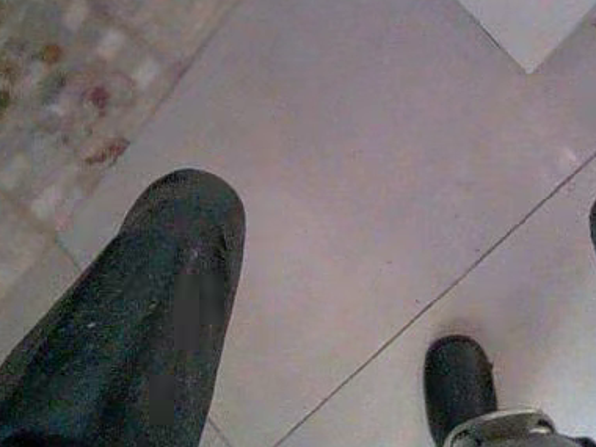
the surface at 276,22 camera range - 24.8 in
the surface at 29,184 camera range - 27.2 in
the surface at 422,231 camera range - 24.1 in
